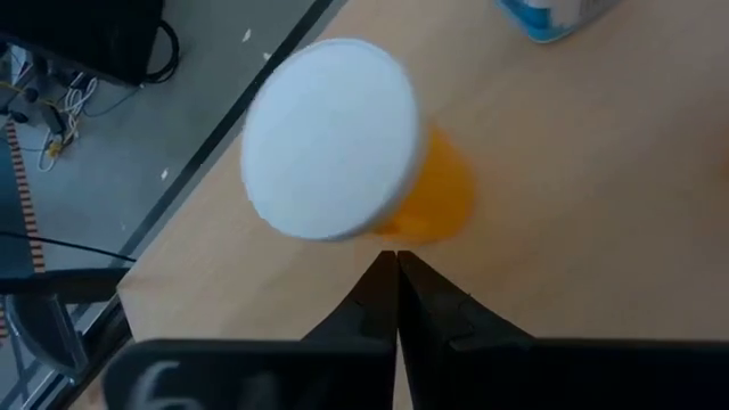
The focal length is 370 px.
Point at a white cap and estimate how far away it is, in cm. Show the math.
Position in the image: (341, 144)
Endpoints: (332, 39), (332, 239)
Span in pixels = 239 − 39 = 200 px
True span ≈ 4.1 cm
Depth = focal length × true span ÷ span in pixels = 370 × 4.1 ÷ 200 = 7.6 cm
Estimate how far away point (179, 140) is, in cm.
157.7
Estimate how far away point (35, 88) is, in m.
2.408
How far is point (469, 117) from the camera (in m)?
0.126
